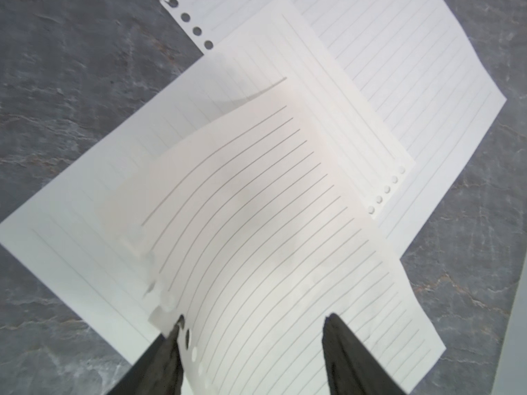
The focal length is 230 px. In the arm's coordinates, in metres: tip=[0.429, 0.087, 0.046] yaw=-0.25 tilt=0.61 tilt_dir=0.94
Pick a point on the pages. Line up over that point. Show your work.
Pages: pixel (269, 249)
Where the gripper would land: (240, 289)
Offset right in the picture ≈ 0.017 m
Offset up in the picture ≈ 0.021 m
Picture right, in the arm's axes = (cos(yaw), sin(yaw)) = (cos(-0.25), sin(-0.25)) = (0.969, -0.247)
Picture up, in the arm's axes = (-sin(yaw), cos(yaw)) = (0.247, 0.969)
Move = offset right × picture right + offset up × picture up = 0.017 × (0.969, -0.247) + 0.021 × (0.247, 0.969) = (0.022, 0.016) m
Target = tip + move = (0.429, 0.087) + (0.022, 0.016) = (0.451, 0.103) m
Length of the move = √(0.022² + 0.016²) = 0.027 m
Lined up before moving (within 0.02 m)? 0.027 ≥ 0.02, so no
